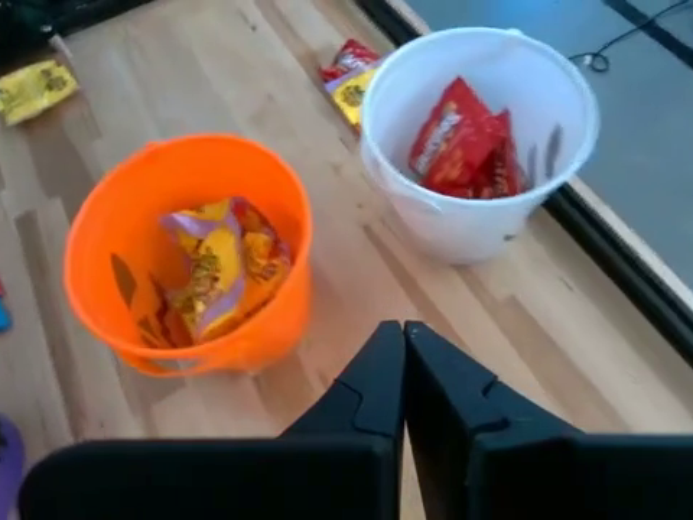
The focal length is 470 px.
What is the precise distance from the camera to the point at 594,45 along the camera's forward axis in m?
1.616

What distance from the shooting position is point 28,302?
15.66 inches

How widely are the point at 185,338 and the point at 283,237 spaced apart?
10.9 cm

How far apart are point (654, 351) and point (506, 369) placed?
0.108 metres

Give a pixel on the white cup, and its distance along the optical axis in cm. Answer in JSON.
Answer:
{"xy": [471, 137], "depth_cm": 32.5}

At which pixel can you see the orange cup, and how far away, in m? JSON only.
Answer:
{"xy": [212, 166], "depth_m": 0.324}

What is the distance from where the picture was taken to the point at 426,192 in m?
0.268

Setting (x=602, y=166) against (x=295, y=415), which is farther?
(x=602, y=166)

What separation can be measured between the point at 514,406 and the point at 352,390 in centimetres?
2.3

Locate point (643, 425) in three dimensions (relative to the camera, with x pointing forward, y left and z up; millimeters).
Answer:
(308, -201, -112)

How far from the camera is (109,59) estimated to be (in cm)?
52.1

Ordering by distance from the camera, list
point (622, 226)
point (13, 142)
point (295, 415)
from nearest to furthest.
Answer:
point (295, 415) < point (622, 226) < point (13, 142)

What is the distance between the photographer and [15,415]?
35.7 centimetres

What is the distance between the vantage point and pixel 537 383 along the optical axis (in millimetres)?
328

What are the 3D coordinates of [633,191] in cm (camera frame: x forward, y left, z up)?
(135.0, -85.0, 20.3)

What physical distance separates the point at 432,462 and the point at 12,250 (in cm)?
46.6

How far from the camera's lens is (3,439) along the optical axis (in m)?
0.325

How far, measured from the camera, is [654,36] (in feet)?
5.257

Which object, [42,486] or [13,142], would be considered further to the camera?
[13,142]
